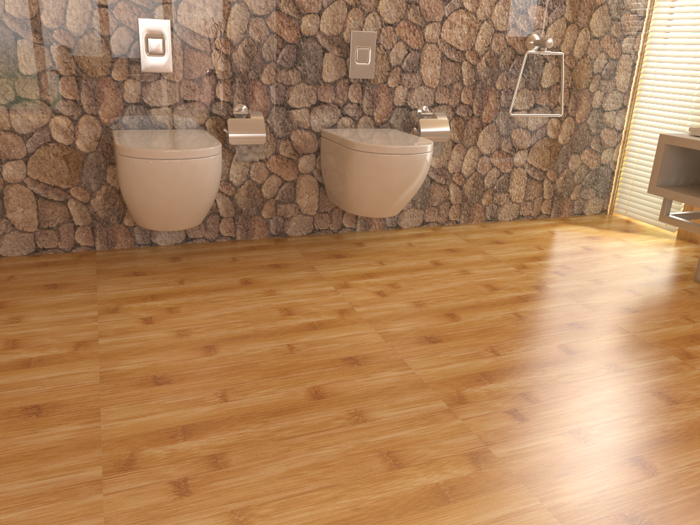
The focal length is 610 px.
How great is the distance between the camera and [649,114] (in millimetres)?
3282

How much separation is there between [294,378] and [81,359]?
0.61 meters

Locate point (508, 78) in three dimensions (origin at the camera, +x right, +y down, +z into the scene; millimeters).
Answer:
(789, -919, 3022)

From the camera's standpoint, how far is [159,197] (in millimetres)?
2130

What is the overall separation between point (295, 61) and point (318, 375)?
1.50 m

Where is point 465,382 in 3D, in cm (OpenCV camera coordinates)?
(32, 33, 169)

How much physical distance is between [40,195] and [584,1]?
2.69 meters

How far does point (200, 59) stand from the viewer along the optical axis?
2.46 metres

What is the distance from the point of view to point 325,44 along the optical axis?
263 cm

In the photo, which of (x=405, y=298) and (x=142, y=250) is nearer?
(x=405, y=298)

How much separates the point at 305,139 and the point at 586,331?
4.74 ft

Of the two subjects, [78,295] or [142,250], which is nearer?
[78,295]

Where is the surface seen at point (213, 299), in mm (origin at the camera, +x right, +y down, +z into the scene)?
(-484, 132, 2149)

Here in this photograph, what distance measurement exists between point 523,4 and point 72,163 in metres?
2.17

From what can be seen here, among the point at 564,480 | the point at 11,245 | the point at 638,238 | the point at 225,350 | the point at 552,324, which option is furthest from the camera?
the point at 638,238

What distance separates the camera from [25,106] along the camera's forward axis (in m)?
2.28

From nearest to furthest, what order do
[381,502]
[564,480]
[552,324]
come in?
[381,502]
[564,480]
[552,324]

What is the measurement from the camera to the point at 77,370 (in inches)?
65.3

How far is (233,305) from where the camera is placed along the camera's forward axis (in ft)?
6.93

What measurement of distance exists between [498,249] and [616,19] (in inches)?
55.8

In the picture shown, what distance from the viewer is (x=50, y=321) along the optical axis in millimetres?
1927

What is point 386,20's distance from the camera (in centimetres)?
269

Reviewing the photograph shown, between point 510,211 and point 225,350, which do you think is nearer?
point 225,350
